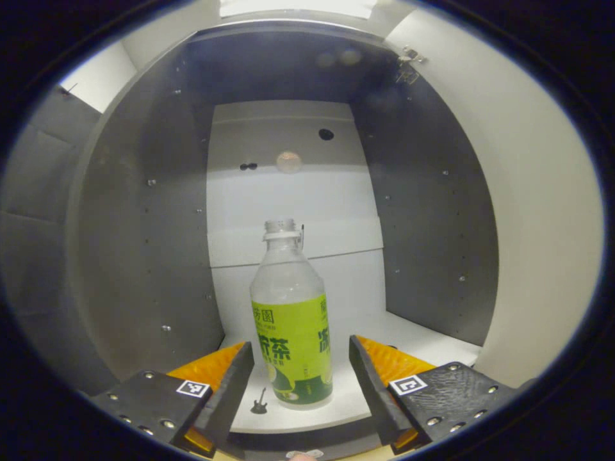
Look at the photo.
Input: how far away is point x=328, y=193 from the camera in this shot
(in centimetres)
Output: 43.1 centimetres.
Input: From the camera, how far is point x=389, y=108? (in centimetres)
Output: 32.2 centimetres.
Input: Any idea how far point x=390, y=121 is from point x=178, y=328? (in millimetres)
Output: 517 millimetres.
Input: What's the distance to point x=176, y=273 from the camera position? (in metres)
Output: 0.211 metres.
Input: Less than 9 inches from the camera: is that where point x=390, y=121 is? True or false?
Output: False.
